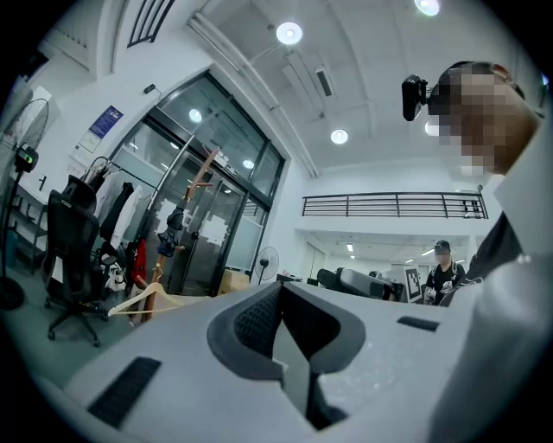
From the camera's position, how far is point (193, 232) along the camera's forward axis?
2.05 meters

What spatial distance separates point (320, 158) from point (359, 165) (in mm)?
1479

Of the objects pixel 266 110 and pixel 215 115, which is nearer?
pixel 215 115

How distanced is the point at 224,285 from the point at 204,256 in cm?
65.4

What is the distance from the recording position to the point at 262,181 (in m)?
3.57

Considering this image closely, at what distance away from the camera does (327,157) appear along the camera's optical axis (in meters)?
4.55

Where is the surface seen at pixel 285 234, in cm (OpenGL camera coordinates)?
(22.5, -41.9, -384.6)

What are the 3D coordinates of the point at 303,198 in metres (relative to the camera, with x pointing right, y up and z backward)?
(0.934, 0.779, -4.652)

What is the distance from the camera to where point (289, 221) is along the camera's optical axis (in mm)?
4023

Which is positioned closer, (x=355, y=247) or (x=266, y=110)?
(x=266, y=110)

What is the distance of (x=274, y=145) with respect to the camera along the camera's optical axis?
3.77 m

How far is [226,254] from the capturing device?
2.55m

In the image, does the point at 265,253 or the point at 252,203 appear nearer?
the point at 265,253

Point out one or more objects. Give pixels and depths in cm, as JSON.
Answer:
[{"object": "umbrella", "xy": [175, 227], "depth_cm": 50.4}]

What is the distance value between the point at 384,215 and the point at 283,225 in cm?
284.9

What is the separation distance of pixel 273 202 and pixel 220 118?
2.53 m

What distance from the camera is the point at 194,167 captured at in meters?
2.01

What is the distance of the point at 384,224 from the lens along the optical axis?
113.99 inches
